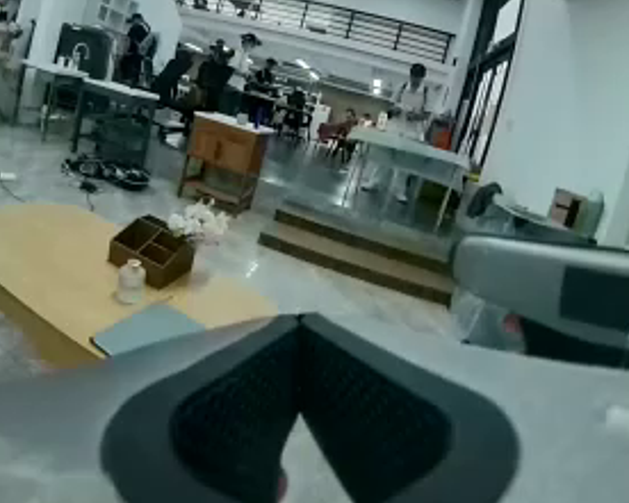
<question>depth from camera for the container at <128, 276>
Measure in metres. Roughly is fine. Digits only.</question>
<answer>0.75</answer>
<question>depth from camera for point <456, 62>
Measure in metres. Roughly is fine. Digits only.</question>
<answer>5.29</answer>
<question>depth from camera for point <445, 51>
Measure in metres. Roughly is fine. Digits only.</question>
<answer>5.24</answer>
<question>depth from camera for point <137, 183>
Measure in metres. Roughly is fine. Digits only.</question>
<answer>2.48</answer>
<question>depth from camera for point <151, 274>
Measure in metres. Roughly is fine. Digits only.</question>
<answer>0.83</answer>
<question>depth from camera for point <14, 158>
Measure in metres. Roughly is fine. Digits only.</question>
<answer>2.15</answer>
